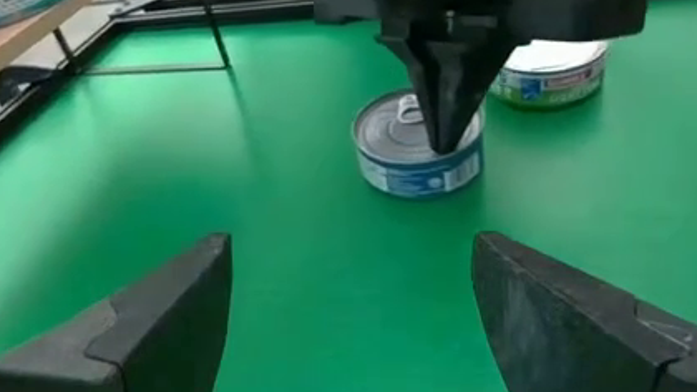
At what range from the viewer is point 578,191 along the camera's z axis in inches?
13.05

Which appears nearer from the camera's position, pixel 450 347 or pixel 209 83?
pixel 450 347

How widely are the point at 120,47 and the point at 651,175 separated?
56.9cm

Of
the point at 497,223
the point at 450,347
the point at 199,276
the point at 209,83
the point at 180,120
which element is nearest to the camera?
the point at 199,276

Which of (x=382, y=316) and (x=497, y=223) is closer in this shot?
(x=382, y=316)

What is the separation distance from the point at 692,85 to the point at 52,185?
1.625ft

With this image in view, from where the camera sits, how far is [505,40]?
0.28 meters

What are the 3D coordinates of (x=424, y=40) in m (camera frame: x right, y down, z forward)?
(0.041, -0.086, 0.297)

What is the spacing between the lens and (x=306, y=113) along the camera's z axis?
44.5 cm

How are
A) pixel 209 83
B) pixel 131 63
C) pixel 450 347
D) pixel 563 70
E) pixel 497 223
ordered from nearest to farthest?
1. pixel 450 347
2. pixel 497 223
3. pixel 563 70
4. pixel 209 83
5. pixel 131 63

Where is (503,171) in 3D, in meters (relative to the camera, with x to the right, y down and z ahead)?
(0.099, -0.016, 0.354)

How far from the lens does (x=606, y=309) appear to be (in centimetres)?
7.5

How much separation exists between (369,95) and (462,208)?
0.500ft

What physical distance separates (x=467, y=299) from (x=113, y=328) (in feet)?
0.81

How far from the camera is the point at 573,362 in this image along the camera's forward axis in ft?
0.25

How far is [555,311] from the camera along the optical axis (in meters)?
0.08

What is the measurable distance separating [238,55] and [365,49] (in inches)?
5.41

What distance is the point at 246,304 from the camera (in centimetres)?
31.1

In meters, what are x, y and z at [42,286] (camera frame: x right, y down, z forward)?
(-0.206, 0.061, 0.350)

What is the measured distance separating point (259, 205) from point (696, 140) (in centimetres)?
28.0

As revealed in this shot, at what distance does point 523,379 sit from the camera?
0.298 feet

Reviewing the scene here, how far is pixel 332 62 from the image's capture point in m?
0.50

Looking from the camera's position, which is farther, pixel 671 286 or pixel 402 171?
pixel 402 171
